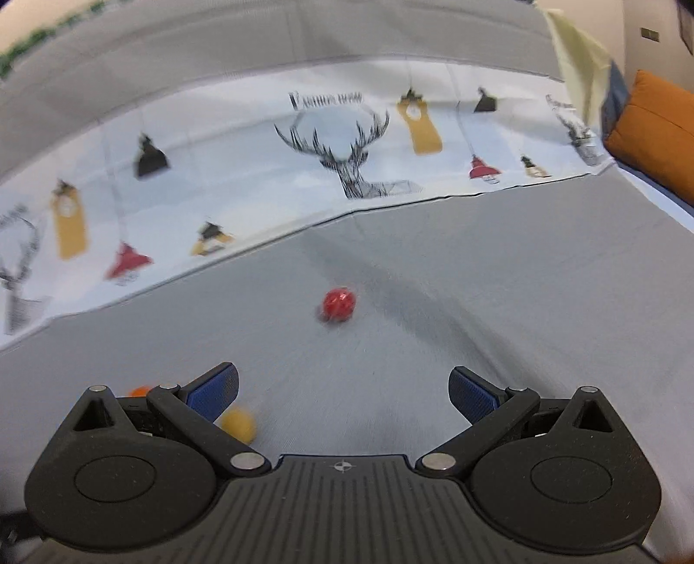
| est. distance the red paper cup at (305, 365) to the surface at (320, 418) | Can't see any red paper cup. |
| the red fruit at (339, 305) distance to camera | 28.8 cm. |
| lens-to-surface at (354, 15) distance | 40.8 cm. |
| yellow fruit position in the image | (239, 425) |
